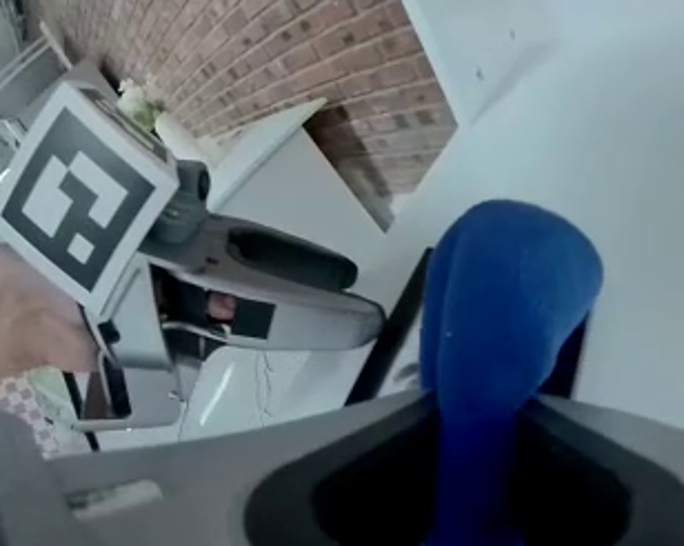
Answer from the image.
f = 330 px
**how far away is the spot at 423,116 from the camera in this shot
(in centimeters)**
Its depth is about 71.8 centimetres.

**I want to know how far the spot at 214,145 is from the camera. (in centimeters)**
Maybe 116.7 centimetres.

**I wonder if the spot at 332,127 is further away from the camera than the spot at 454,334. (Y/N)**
Y.

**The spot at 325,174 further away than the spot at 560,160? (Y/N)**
Y.

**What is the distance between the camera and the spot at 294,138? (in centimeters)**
Estimated at 81.7 centimetres.

